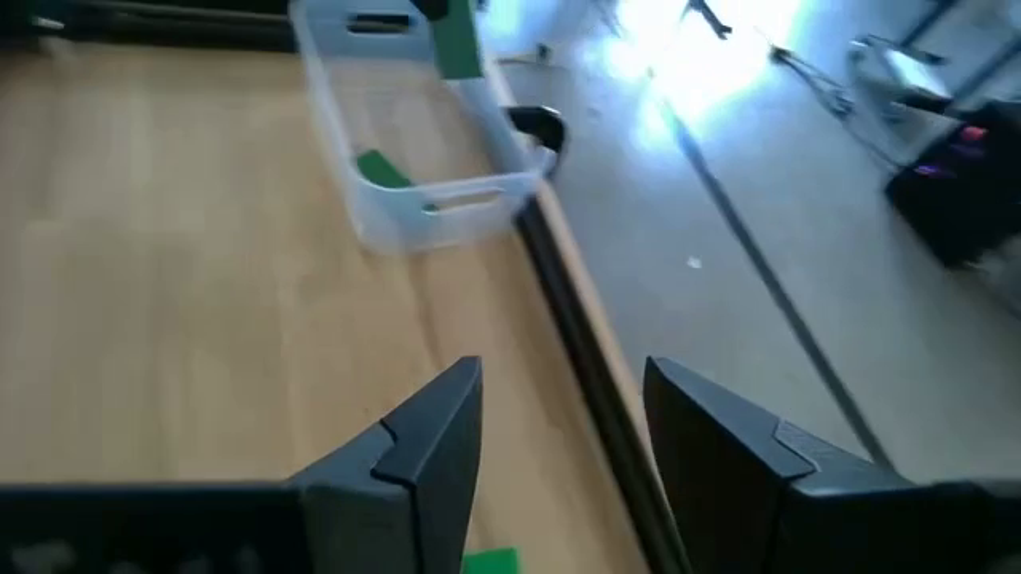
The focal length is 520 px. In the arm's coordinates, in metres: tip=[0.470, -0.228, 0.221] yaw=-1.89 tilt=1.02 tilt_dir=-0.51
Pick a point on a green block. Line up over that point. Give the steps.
Green block: at (370, 160)
Going straight down, the gripper lands at: (422, 551)
Error right in the picture: about -0.074 m
Error up in the picture: about 0.275 m
Picture right, in the arm's axes = (cos(yaw), sin(yaw)) = (cos(-1.89), sin(-1.89)) = (-0.314, -0.949)
Picture up, in the arm's axes = (-sin(yaw), cos(yaw)) = (0.949, -0.314)
Move = error right * picture right + error up * picture up = -0.074 * (-0.314, -0.949) + 0.275 * (0.949, -0.314) = (0.284, -0.016) m
Goal = tip + move = (0.470, -0.228) + (0.284, -0.016) = (0.754, -0.244) m
Length of the move = sqrt(0.284^2 + (-0.016)^2) = 0.284 m
Lined up before moving (within 0.02 m)? 0.284 >= 0.02, so no
